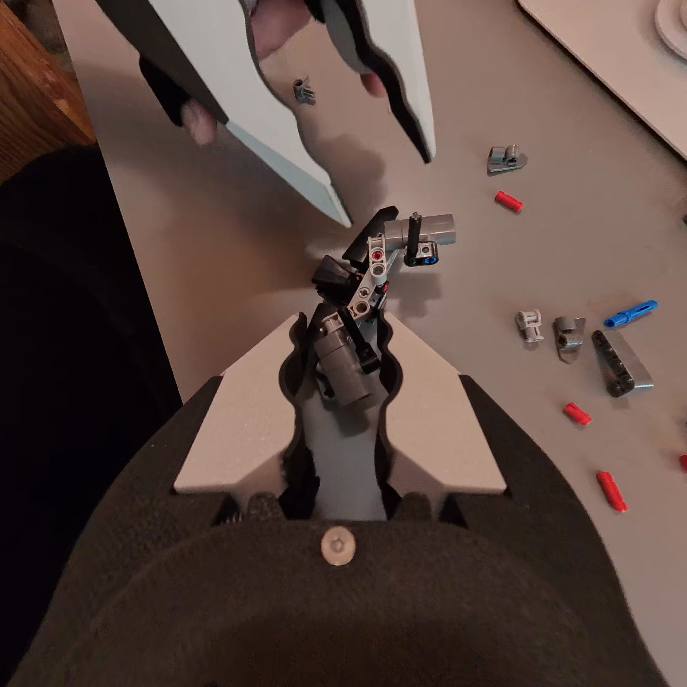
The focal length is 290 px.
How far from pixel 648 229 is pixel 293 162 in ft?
0.619

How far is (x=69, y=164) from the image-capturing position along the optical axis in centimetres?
27.8

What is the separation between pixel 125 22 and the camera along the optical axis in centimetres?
9.5

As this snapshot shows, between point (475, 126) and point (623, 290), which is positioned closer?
point (623, 290)

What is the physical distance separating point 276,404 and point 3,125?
66.3 cm

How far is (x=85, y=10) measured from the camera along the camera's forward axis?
240mm

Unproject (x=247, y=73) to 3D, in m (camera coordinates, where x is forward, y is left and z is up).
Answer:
(0.106, 0.035, 0.097)

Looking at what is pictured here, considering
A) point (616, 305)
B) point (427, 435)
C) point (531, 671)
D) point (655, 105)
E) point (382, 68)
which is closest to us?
point (531, 671)

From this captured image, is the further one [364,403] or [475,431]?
[364,403]

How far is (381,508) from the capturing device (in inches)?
5.34

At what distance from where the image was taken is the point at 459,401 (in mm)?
84

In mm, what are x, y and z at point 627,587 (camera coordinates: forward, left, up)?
(121, -117, -101)

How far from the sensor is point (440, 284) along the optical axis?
0.161 metres

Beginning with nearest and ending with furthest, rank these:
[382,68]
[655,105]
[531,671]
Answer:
1. [531,671]
2. [382,68]
3. [655,105]

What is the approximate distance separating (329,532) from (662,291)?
201 mm

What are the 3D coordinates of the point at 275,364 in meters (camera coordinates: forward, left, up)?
(0.096, 0.023, -0.007)

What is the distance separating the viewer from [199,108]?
12.5 cm

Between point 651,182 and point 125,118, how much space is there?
0.337 meters

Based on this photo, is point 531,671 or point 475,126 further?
point 475,126

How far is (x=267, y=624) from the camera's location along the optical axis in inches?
1.61

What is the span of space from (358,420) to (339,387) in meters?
0.027

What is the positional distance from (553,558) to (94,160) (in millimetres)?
419

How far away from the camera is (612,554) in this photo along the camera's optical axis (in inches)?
4.91
